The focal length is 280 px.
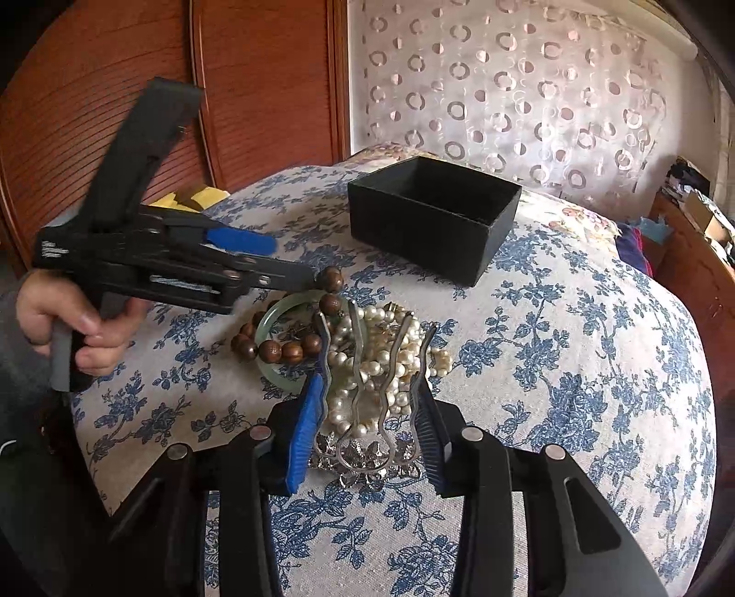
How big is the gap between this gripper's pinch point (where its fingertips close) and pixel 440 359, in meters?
0.056

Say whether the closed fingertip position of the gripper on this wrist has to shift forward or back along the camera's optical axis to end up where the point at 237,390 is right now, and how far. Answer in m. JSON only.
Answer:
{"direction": "forward", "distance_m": 0.025}

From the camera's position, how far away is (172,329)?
18.8cm

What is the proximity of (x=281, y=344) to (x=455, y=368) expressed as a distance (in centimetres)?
10.9

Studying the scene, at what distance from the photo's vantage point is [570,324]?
7.14 inches

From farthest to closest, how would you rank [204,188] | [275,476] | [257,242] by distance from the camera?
[204,188] → [257,242] → [275,476]

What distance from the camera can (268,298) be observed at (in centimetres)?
21.0

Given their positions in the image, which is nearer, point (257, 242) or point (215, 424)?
point (215, 424)

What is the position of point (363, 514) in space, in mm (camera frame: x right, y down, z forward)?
(-1, 95, 107)

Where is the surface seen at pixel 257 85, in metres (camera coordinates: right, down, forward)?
(-0.395, -0.810, 0.726)

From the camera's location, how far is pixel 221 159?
77.2 cm

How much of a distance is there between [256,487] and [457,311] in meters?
0.173

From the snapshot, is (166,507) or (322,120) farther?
(322,120)

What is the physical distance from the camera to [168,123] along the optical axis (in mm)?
80

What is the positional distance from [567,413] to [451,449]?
0.385ft

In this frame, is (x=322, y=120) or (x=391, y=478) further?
(x=322, y=120)

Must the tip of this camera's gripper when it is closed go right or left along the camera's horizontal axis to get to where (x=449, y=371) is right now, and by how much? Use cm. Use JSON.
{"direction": "right", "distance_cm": 4.8}

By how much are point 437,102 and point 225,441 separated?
7.272ft

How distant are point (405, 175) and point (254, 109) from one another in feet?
2.907

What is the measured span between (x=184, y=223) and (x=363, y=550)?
21.7cm

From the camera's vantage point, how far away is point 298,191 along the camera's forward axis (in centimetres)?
35.9

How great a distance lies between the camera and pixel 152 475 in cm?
5.0

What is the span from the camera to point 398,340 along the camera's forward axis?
145 millimetres

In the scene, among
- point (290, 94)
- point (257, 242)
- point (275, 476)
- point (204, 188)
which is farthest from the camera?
point (290, 94)

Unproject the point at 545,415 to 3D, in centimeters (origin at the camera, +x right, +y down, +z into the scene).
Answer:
(10.6, 6.3, 13.5)

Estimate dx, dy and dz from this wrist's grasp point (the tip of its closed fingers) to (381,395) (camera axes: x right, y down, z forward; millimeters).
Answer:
(6, 5, 5)

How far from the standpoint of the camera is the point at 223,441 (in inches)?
5.15
